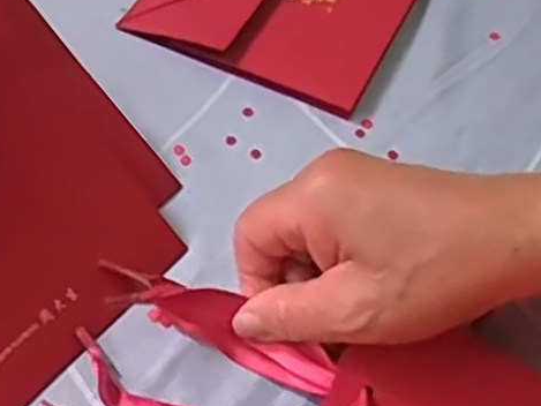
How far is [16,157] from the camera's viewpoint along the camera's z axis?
324 mm

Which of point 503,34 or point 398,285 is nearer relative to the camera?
point 398,285

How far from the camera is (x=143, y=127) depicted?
39.8 centimetres

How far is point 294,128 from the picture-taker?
39.8cm

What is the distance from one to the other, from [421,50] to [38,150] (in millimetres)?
215

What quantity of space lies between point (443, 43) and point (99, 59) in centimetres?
18.7

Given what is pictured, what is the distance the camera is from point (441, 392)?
315 mm

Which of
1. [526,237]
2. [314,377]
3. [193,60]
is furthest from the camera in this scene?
[193,60]

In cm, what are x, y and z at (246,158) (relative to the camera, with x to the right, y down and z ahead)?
(-1.2, -2.2, 39.0)

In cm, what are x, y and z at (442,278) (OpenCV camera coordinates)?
(5.9, 2.6, 28.6)

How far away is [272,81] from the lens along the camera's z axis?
0.405 meters

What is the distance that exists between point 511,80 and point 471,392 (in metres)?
0.177

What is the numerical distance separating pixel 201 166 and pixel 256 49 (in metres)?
0.074

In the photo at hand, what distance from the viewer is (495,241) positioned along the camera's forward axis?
0.286 metres

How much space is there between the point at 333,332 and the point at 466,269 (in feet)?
0.172

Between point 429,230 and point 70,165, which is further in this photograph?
point 70,165

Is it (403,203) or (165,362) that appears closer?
(403,203)

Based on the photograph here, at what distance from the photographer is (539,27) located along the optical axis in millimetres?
439

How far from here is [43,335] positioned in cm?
32.8

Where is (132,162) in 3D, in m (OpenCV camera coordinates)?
(-0.062, -0.019, 0.356)

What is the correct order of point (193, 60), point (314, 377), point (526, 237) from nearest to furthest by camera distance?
point (526, 237) → point (314, 377) → point (193, 60)

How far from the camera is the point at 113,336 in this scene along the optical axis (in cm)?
34.1

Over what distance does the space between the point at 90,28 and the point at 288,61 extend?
0.114 meters
